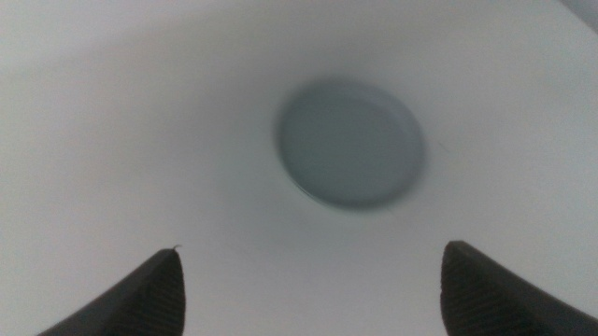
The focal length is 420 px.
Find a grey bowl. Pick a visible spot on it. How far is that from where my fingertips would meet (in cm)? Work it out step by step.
Where the fingertips would meet: at (316, 271), depth ≈ 11.9 cm
Grey bowl: at (350, 141), depth ≈ 52.9 cm
Forward = object depth - fingertip depth = 52.9 - 11.9 = 41.0 cm
Right of the fingertips ≈ 5.5 cm
Down from the fingertips ≈ -6.5 cm
Straight-line distance = √(forward² + right² + down²) = √(41.0² + 5.5² + (-6.5)²) = 41.9 cm
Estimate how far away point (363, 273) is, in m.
0.44
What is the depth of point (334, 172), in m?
0.50
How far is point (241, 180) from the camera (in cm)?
49.2
